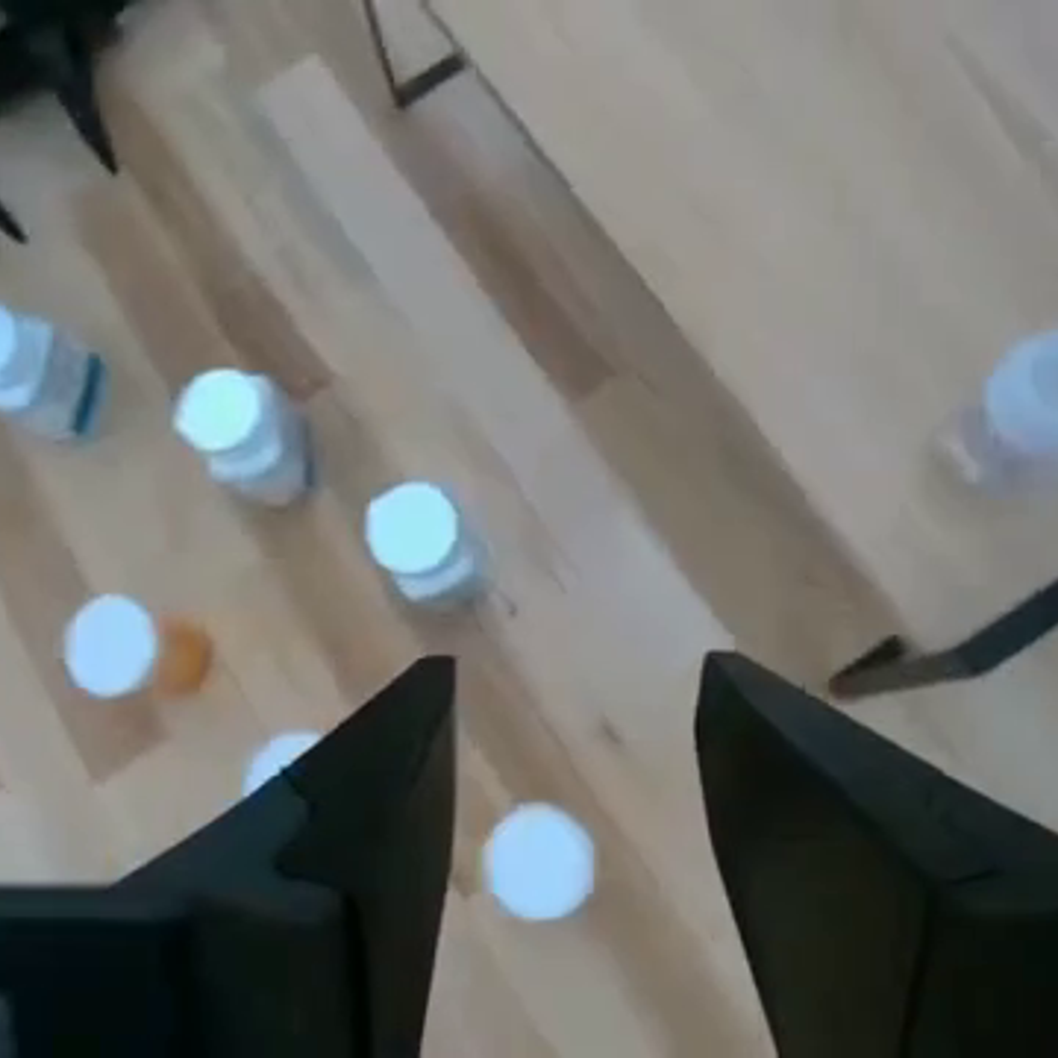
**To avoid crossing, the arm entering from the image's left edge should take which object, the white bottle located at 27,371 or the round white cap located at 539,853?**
The white bottle

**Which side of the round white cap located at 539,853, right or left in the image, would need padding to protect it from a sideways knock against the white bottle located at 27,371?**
Left

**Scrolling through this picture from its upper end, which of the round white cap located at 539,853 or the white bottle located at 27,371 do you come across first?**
The white bottle

